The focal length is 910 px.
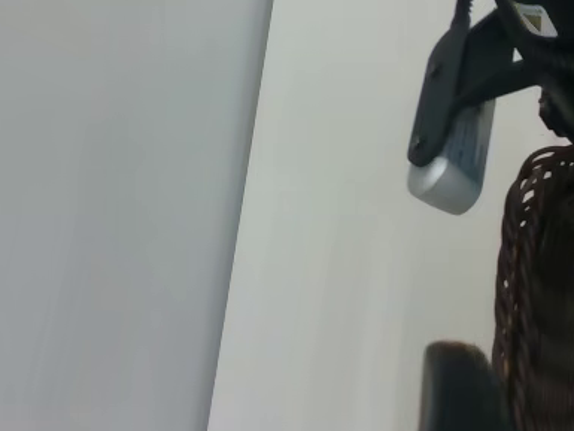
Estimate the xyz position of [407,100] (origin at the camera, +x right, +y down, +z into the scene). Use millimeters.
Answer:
(93, -89, 704)

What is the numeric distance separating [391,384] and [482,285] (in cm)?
9.4

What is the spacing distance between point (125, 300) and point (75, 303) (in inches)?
1.96

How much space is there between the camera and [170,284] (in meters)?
0.701

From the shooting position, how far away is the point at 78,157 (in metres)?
0.613

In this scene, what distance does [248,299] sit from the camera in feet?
2.380

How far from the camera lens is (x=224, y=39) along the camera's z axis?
75.5cm

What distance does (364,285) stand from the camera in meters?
0.675

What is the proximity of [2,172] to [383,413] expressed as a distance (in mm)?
301

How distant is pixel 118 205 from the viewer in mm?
649

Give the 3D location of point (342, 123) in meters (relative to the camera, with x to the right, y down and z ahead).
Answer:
(0.044, -0.074, 0.729)

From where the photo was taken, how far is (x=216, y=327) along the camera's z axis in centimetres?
74.6

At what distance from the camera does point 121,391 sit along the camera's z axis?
0.659 metres

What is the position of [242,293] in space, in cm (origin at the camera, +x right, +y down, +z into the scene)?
(-3.6, 6.2, 73.0)

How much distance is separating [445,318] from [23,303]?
0.924 feet

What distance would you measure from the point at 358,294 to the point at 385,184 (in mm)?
87

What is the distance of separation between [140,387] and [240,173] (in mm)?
203

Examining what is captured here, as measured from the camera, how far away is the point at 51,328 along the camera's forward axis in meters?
0.598
